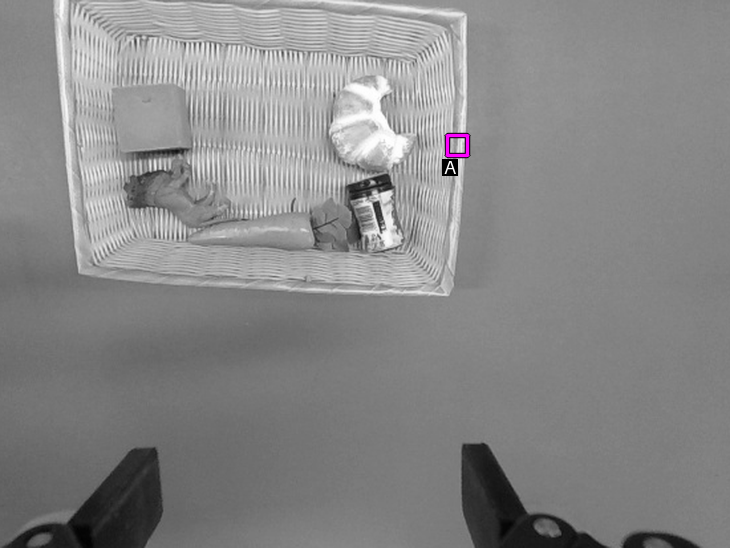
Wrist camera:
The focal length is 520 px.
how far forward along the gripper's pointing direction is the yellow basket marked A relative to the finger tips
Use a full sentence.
Moving straight along its axis, the tool tip reaches the level of the yellow basket marked A after 370 mm.

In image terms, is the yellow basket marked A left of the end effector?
No

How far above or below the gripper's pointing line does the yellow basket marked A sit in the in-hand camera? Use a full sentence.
On the wrist cam picture, the yellow basket marked A is away from where the fingers aim, vertically, by 139 mm up.

